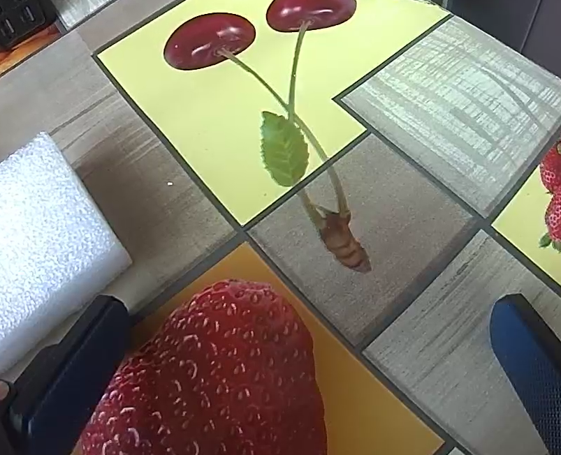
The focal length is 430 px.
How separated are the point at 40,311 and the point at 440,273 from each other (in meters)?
0.107

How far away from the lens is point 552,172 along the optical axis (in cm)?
11.7

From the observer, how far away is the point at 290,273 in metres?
0.116

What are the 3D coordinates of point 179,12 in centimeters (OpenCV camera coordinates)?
(-4.8, -9.7, 17.6)

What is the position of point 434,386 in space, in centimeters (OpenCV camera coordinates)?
(3.7, 4.1, 9.8)

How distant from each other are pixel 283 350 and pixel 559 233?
3.37 inches

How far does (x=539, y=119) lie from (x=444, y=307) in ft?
0.250

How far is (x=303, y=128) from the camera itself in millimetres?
137

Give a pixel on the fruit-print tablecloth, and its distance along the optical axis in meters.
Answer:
(385, 135), 0.132 meters

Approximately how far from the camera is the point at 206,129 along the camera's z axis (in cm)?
14.2

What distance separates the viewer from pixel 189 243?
0.406 feet

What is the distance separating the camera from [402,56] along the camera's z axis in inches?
5.75

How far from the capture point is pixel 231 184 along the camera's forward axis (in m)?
0.131

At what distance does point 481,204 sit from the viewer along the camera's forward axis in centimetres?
11.7

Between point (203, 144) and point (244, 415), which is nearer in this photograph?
point (244, 415)

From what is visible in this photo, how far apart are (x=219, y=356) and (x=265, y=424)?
2.1 centimetres

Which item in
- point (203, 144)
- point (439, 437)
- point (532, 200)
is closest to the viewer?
point (439, 437)

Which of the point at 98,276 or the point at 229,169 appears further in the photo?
the point at 229,169
